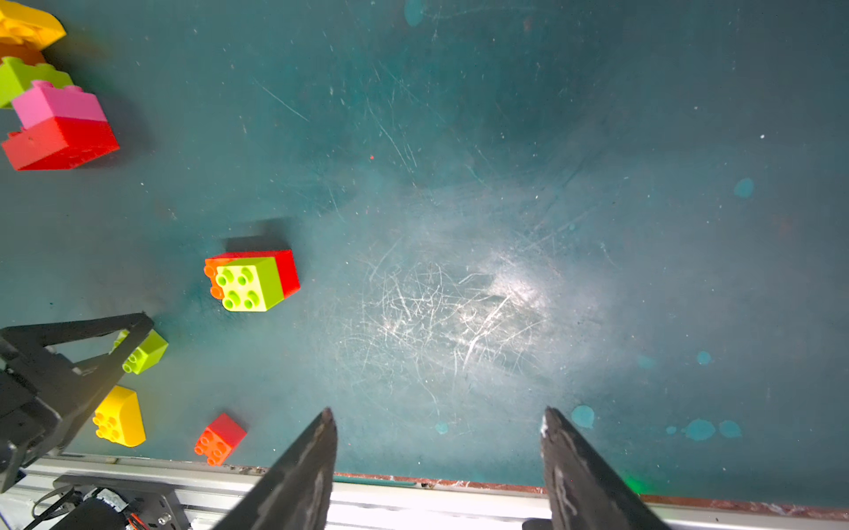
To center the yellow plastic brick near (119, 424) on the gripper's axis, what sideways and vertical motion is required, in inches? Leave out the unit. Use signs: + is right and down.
-13.2, 7.9
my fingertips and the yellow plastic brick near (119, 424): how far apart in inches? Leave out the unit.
16.5
